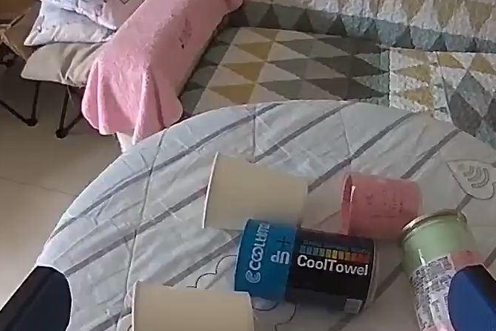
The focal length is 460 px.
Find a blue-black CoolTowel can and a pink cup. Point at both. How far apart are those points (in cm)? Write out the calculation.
Blue-black CoolTowel can: pixel (293, 264), depth: about 34.4 cm
Pink cup: pixel (375, 207), depth: about 38.5 cm
Difference across the image: about 8.4 cm
Depth difference = 38.5 - 34.4 = 4.1 cm
Straight-line distance = sqrt(difference across the image^2 + depth difference^2) = sqrt(8.4^2 + 4.1^2) = 9.3 cm
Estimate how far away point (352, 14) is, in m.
1.330
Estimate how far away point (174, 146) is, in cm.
51.9
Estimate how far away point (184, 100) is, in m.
1.111
